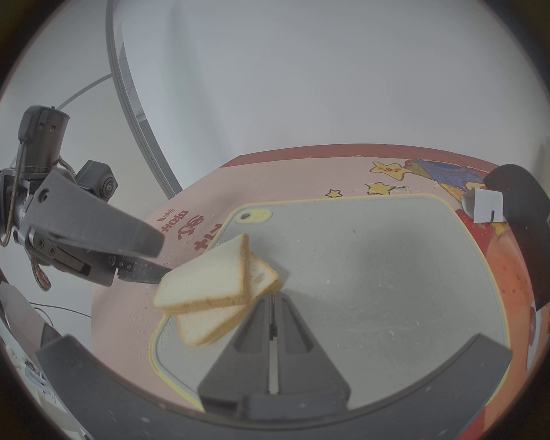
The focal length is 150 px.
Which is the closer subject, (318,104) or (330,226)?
(330,226)

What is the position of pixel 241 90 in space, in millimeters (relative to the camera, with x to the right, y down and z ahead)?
(-108, -421, 381)

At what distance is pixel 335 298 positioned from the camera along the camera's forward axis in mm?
82

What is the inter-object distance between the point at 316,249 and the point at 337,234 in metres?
0.024

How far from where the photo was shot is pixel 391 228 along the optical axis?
0.108 meters

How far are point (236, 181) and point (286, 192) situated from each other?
0.510 feet

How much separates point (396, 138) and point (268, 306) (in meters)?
0.418

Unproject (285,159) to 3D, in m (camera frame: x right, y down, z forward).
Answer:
(0.027, -0.144, 0.338)

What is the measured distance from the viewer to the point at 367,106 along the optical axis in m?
0.251

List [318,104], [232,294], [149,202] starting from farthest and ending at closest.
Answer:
[149,202] → [318,104] → [232,294]

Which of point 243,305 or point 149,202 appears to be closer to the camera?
point 243,305

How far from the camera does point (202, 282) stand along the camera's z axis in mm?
87

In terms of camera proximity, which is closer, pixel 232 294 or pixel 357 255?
pixel 232 294

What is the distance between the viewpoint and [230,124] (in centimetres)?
48.9

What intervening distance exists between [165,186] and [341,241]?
1.523ft

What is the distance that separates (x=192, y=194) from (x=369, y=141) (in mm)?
460

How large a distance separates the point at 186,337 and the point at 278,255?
0.091 meters

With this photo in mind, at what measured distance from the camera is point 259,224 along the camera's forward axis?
0.536 feet

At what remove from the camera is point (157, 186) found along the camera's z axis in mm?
348

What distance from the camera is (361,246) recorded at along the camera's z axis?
0.105 m

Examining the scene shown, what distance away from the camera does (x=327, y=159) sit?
0.904ft

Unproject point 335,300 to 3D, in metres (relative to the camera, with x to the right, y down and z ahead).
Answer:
(0.038, 0.049, 0.081)

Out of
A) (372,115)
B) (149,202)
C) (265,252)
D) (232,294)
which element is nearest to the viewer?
(232,294)
